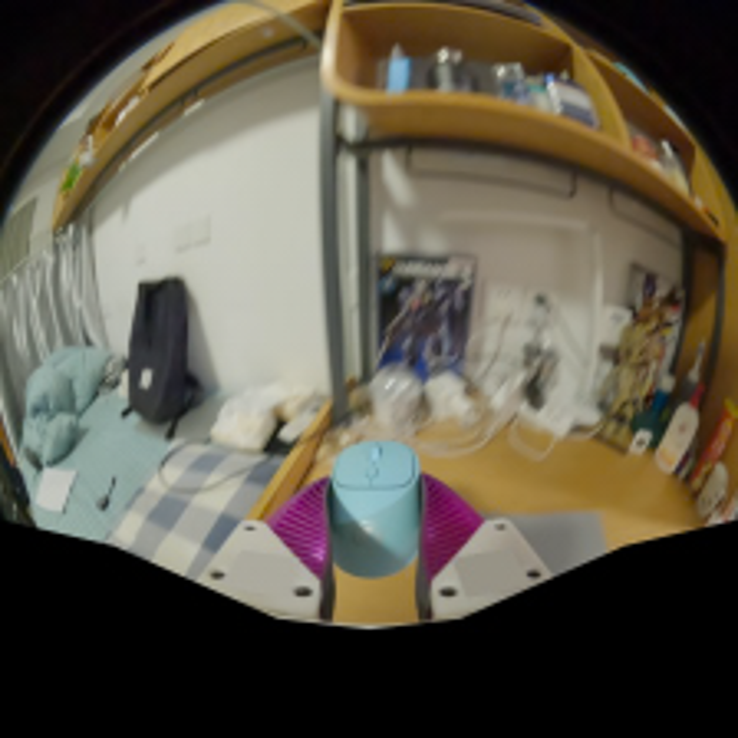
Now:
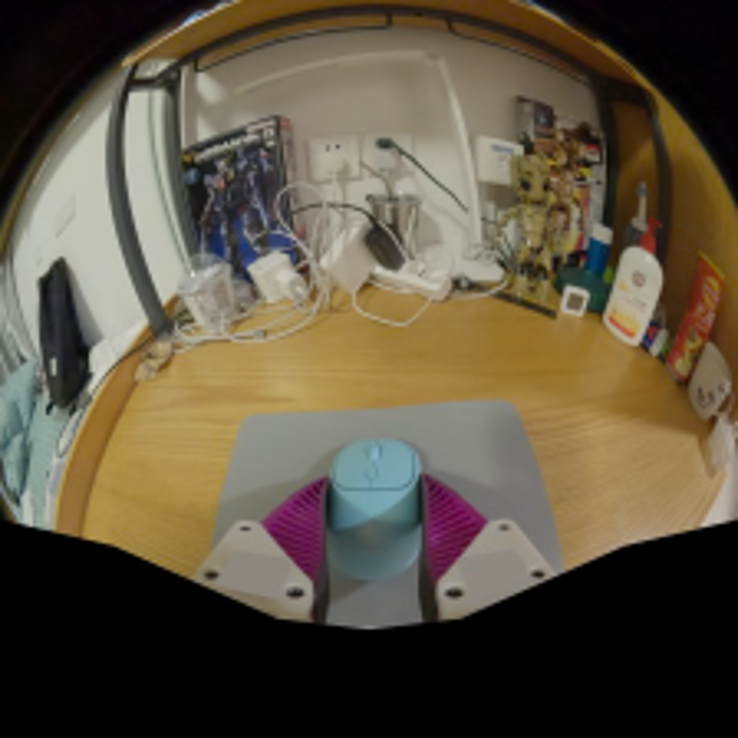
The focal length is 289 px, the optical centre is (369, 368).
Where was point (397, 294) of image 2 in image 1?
[533, 429]
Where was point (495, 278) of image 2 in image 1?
[594, 421]
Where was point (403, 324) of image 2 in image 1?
[542, 456]
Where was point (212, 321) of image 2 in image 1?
[397, 426]
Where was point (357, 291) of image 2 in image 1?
[505, 425]
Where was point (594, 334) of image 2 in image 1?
[647, 465]
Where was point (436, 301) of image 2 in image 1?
[559, 441]
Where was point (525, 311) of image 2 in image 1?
[609, 450]
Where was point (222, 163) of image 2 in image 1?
[421, 284]
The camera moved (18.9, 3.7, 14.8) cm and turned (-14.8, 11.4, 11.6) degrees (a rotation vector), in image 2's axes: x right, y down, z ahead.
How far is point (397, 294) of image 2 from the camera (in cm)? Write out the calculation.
In image 1: (533, 429)
Lens distortion: too large to triangulate
Estimated depth ≈ 42.5 cm
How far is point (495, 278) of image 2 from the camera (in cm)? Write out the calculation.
In image 1: (594, 421)
Lens distortion: too large to triangulate
Estimated depth ≈ 42.5 cm
